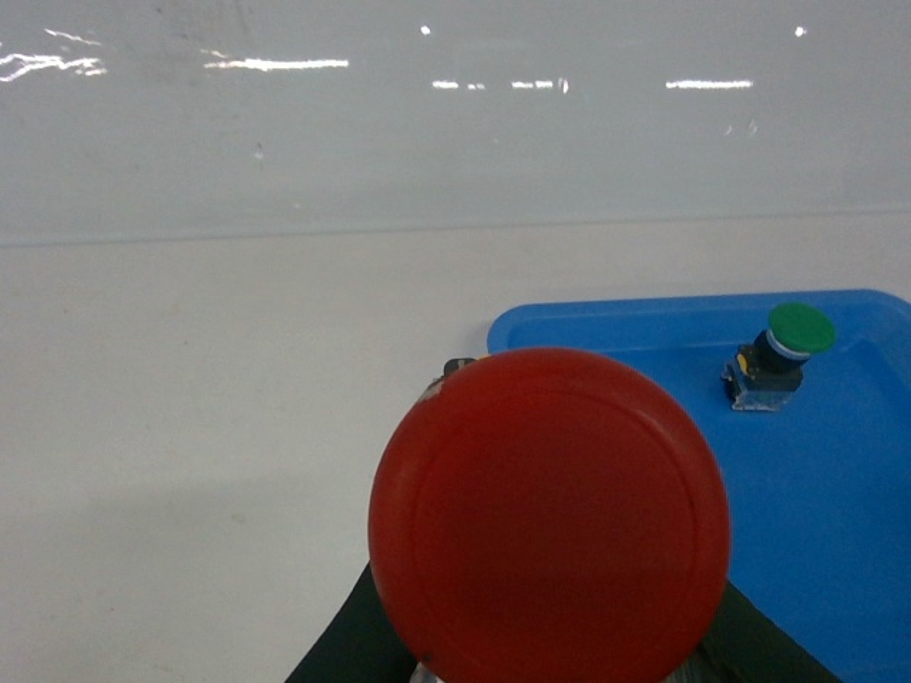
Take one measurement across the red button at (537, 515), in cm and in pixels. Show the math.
Physical size ≈ 3.9 cm
Endpoints: (369, 515), (729, 515)
Apparent size = 729 − 369 = 360 px
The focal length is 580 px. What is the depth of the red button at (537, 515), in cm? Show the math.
Distance from the camera = focal length × physical size / apparent size = 580 × 3.9 / 360 = 6.3 cm
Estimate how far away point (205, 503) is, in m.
0.335
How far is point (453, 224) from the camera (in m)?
0.510
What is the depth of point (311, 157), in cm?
46.3
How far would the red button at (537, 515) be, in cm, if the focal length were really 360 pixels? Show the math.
Distance from the camera = focal length × physical size / apparent size = 360 × 3.9 / 360 = 3.9 cm
